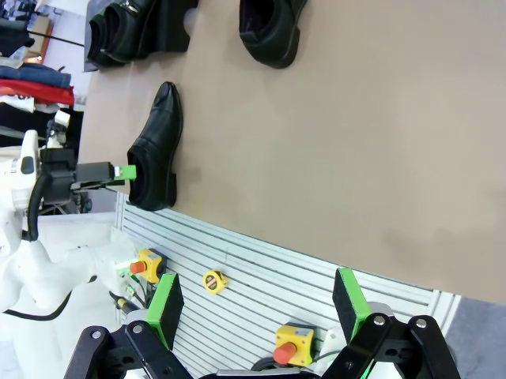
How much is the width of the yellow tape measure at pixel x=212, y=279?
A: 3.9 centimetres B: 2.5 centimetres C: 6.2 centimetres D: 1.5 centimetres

C

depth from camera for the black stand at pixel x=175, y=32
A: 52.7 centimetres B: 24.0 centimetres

A

